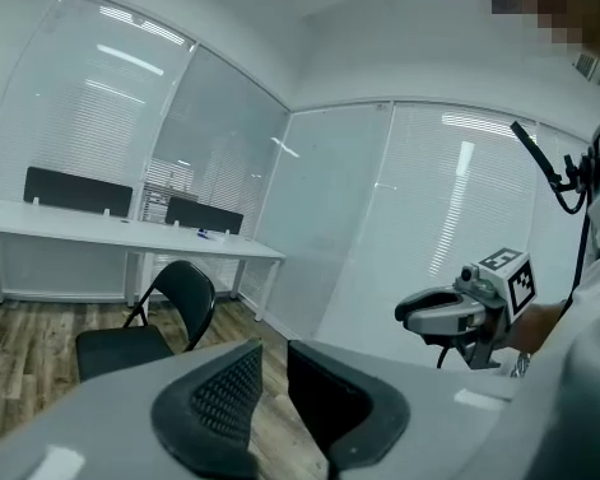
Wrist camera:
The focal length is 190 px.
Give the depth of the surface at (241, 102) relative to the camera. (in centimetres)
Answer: 161.7 centimetres
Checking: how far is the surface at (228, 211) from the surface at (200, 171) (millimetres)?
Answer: 487 millimetres
